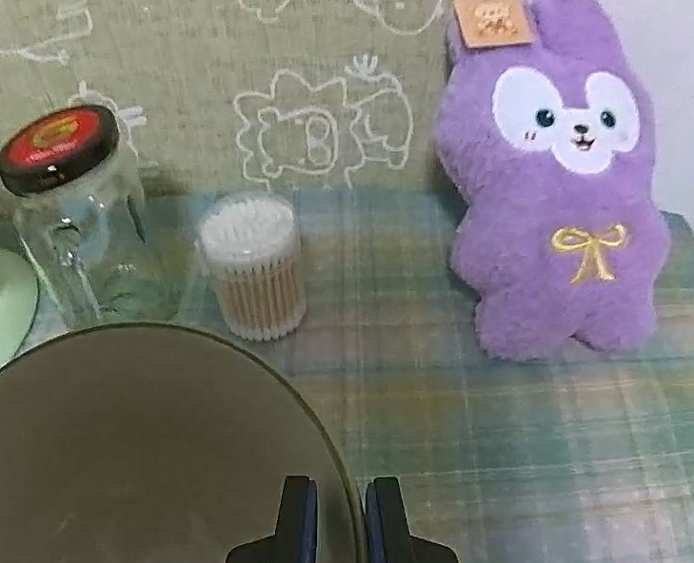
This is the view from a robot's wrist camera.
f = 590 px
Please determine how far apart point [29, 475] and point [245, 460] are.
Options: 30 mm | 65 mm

65 mm

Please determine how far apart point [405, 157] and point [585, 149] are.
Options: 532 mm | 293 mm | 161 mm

161 mm

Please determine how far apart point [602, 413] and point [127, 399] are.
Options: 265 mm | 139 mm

265 mm

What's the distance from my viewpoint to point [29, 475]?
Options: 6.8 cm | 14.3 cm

14.3 cm

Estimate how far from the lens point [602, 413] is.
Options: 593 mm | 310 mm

310 mm

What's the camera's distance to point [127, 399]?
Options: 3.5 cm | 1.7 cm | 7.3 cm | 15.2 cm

15.2 cm

